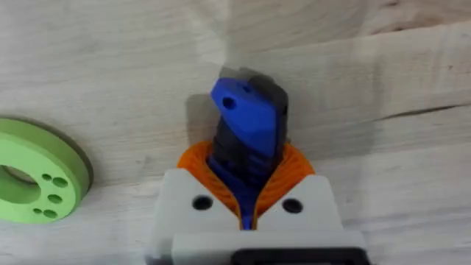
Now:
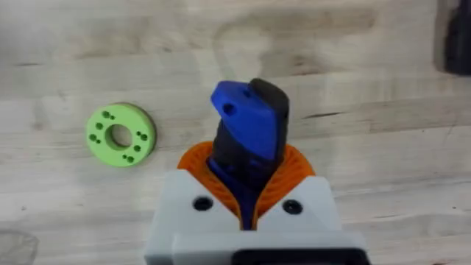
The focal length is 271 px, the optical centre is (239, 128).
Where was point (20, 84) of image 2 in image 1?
out of view
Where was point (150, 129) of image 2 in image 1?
[68, 166]
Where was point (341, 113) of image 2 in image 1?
[459, 106]
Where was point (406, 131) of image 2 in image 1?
out of view
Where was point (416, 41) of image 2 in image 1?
out of view
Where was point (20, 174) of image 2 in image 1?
out of view
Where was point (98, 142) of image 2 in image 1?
out of view
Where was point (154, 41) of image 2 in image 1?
out of view
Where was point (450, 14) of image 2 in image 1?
out of view
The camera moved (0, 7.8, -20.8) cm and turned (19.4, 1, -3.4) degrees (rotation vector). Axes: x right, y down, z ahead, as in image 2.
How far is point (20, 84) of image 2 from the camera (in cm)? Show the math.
Same point in image 1: out of view, so can't triangulate
Depth ≈ 37.0 cm
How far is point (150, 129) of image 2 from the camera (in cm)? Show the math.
Same point in image 1: (68, 166)
Lens distortion: small
Corrected for the turn = (68, 166) rotated by (-19.4, -1, 3.4) degrees = (37, 257)
Parallax in y = 257 − 129 = 128 px
Pixels from centre = 257 − 128 = 129 px
Depth = (focal length × move down − pixels from centre × move ahead) ÷ parallax = (271 × 7.8 − 129 × (-20.8)) ÷ 128 = (2113.8 − (-2683.2)) ÷ 128 = 4797 ÷ 128 = 37.5 cm
